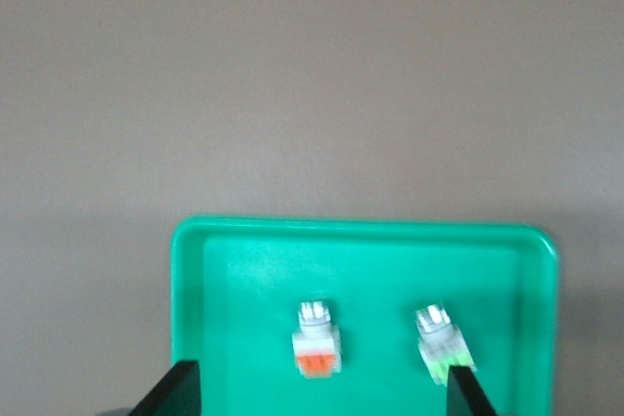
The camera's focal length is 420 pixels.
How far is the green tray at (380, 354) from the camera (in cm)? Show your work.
Physical size ≈ 33.3 cm
Edge pixels: (172, 349), (552, 359)
Apparent size = √((552 - 172)² + (359 - 349)²) = 380 px
Depth = focal length · physical size / apparent size = 420 · 33.3 / 380 = 36.8 cm
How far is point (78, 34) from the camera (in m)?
0.415
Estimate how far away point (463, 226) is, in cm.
34.1
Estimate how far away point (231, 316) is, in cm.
40.5
